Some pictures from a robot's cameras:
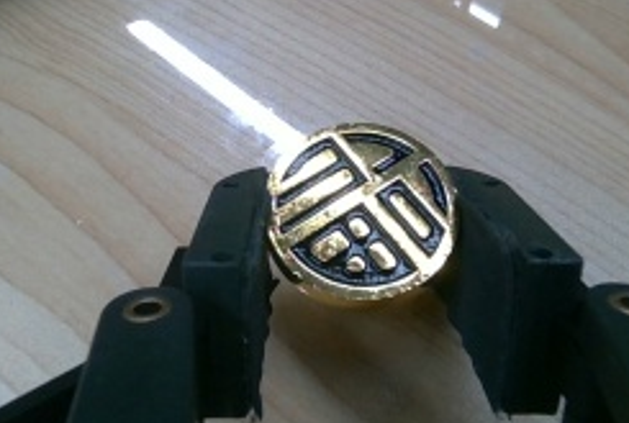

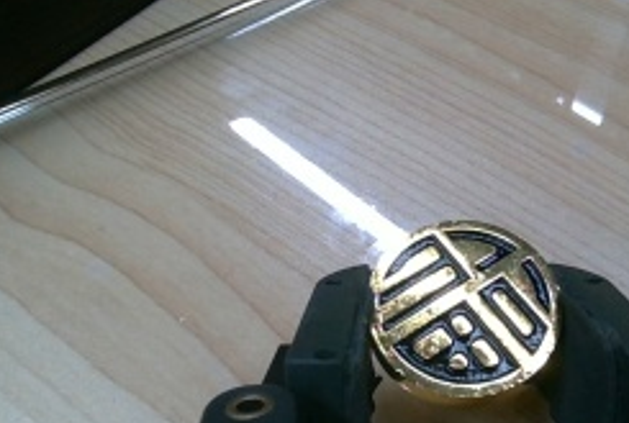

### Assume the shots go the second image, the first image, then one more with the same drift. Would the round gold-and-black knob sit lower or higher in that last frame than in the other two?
higher

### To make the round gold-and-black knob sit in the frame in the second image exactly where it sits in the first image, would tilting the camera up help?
no

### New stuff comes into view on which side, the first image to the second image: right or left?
left

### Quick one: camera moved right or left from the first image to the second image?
left

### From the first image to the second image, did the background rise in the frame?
no

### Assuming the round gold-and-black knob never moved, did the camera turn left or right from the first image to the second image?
left

